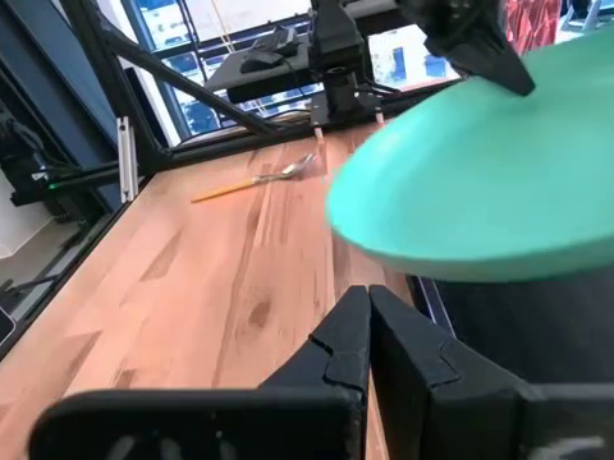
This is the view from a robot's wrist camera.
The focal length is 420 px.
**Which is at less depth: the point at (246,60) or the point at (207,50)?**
the point at (246,60)

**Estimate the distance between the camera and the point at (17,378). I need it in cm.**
37.0 cm

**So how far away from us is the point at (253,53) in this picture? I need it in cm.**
115.6 cm

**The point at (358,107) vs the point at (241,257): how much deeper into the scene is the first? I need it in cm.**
25.4 cm

